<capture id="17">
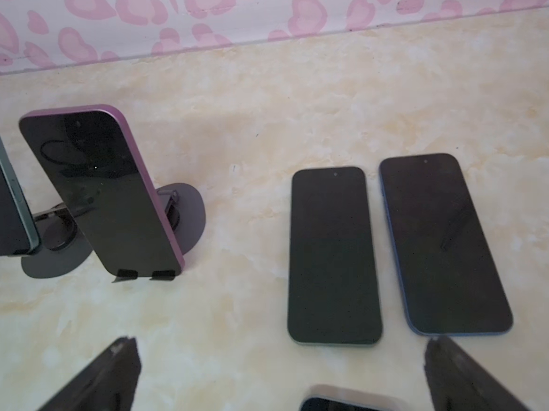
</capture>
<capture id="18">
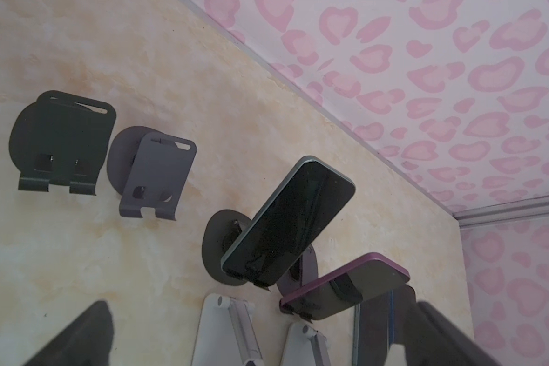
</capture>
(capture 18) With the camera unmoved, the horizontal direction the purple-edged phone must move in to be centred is left.
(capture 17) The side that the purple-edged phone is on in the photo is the left.
